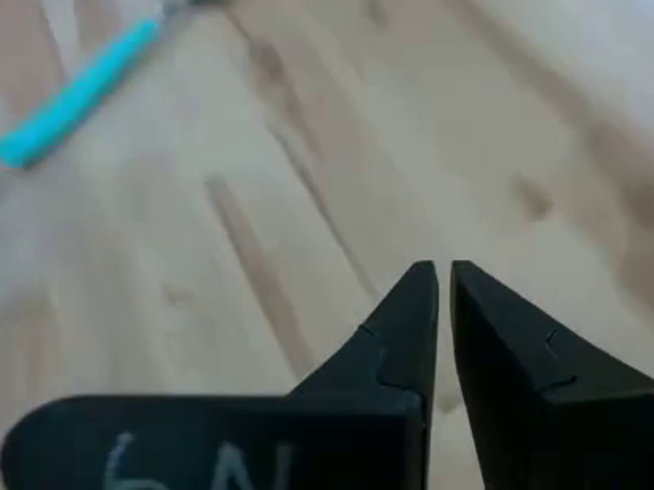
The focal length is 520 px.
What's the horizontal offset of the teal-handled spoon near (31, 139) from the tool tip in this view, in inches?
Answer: 8.1 inches to the left.
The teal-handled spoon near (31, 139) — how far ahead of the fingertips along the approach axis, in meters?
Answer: 0.169 meters.
